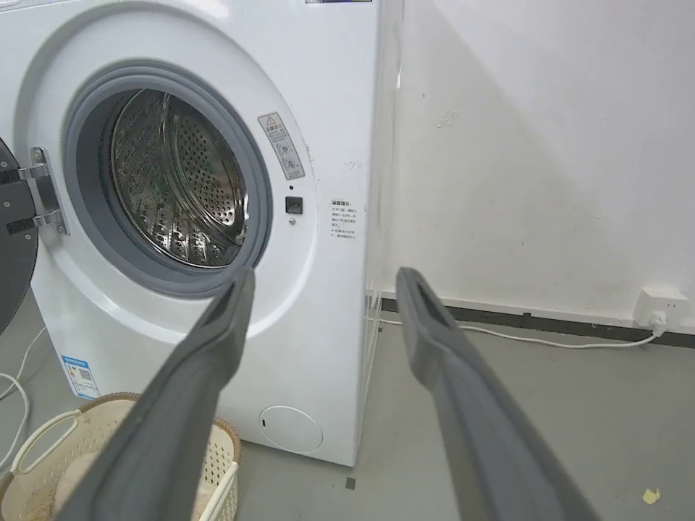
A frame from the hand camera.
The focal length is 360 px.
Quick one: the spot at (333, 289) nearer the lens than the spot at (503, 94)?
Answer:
Yep
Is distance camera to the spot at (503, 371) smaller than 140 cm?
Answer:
Yep
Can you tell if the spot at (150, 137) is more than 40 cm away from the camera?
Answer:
Yep
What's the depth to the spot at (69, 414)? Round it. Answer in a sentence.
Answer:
Measured from the camera, the spot at (69, 414) is 52 cm away.
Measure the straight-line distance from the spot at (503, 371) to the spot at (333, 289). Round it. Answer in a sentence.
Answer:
The vector from the spot at (503, 371) to the spot at (333, 289) has a length of 62 cm.
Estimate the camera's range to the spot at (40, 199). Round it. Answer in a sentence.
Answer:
The distance from the camera to the spot at (40, 199) is 51 cm.
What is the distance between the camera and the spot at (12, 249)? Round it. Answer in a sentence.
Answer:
Looking through the camera, the spot at (12, 249) is about 48 cm away.
